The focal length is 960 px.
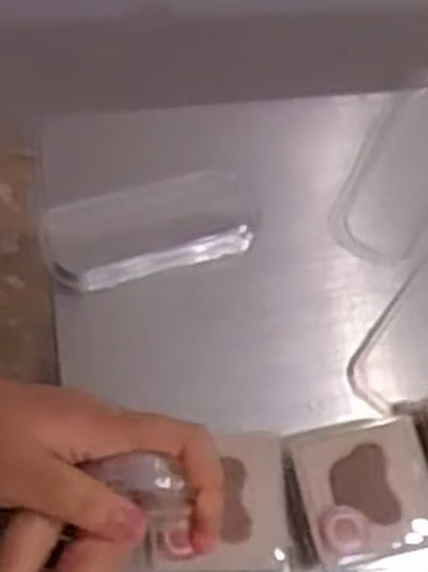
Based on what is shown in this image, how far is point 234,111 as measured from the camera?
2.347 feet

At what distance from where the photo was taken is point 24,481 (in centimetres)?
37.3

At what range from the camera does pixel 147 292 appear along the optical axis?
68.1 cm

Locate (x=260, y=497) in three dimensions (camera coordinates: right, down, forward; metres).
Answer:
(0.029, 0.136, 0.633)

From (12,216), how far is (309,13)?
0.495 meters

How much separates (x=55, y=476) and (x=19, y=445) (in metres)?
0.019

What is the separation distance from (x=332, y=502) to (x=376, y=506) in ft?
0.089

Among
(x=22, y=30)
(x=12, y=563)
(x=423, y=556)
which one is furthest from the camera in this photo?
(x=22, y=30)

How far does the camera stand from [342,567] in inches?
24.10

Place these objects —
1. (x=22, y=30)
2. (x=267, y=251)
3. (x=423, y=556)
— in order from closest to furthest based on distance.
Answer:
(x=423, y=556) < (x=267, y=251) < (x=22, y=30)

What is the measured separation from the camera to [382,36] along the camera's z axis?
125.2 cm

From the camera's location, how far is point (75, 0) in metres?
1.123

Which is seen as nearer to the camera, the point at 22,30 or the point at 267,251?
the point at 267,251

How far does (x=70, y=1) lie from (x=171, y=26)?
0.130 m

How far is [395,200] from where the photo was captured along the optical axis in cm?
72.3

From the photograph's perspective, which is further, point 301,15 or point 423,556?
point 301,15

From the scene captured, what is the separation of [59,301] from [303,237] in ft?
0.599

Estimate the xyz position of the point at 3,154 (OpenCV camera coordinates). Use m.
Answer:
(-0.300, -0.187, 1.346)

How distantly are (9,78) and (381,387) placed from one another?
0.733m

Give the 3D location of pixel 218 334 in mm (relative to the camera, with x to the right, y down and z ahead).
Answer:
(3, 34, 679)

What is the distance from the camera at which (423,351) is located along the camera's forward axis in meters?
0.693

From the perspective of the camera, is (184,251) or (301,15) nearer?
(184,251)

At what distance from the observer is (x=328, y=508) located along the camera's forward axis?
2.042ft
